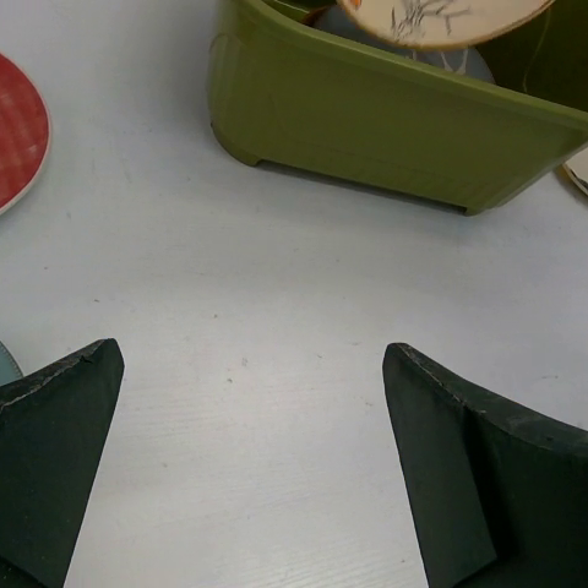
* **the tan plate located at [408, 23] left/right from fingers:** right by 11 centimeters
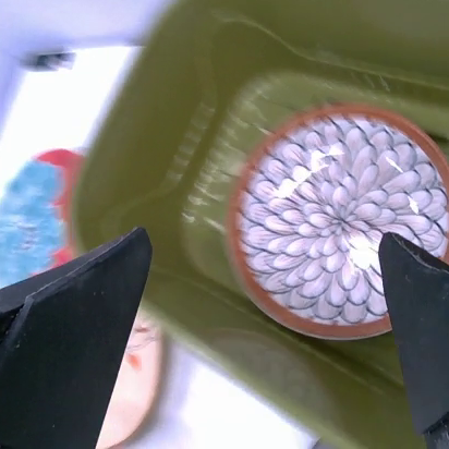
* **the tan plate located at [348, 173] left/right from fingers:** right by 7 centimeters
